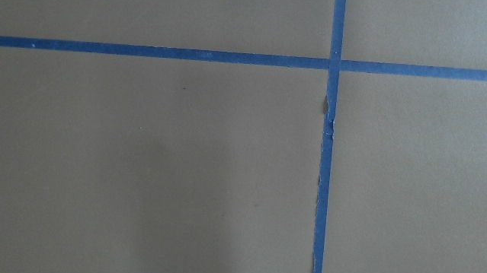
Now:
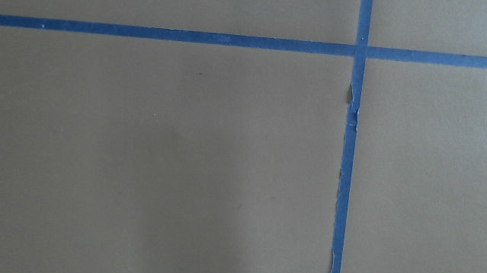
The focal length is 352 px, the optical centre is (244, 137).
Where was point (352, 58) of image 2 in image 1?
[327, 71]
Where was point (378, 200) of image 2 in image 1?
[355, 205]
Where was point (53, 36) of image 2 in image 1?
[44, 54]
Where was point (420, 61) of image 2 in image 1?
[390, 72]
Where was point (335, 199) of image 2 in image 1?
[315, 205]
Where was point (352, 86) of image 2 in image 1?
[327, 97]
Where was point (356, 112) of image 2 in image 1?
[332, 122]
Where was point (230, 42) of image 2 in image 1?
[212, 58]
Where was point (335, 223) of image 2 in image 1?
[316, 228]
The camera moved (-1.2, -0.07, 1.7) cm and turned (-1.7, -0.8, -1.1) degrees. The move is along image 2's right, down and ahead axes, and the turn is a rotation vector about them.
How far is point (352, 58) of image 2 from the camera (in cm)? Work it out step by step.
Same point in image 1: (327, 71)
Lens distortion: small
Corrected for the turn = (327, 71) rotated by (1.7, 0.8, 1.1) degrees = (334, 62)
Shift in x = 334 − 352 = -18 px
Pixels from centre = 334 − 244 = 90 px
Depth = (focal length × move right − pixels from centre × move ahead) / shift = (352 × (-1.2) − 90 × 1.7) / (-18) = (-422.4 − 153) / (-18) = -575.4 / (-18) = 32.0 cm
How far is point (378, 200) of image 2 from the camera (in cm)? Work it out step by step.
Same point in image 1: (355, 205)
Lens distortion: small
Corrected for the turn = (355, 205) rotated by (1.7, 0.8, 1.1) degrees = (359, 197)
Shift in x = 359 − 378 = -19 px
Pixels from centre = 359 − 244 = 115 px
Depth = (focal length × move right − pixels from centre × move ahead) / shift = (352 × (-1.2) − 115 × 1.7) / (-19) = (-422.4 − 195.5) / (-19) = -617.9 / (-19) = 32.5 cm
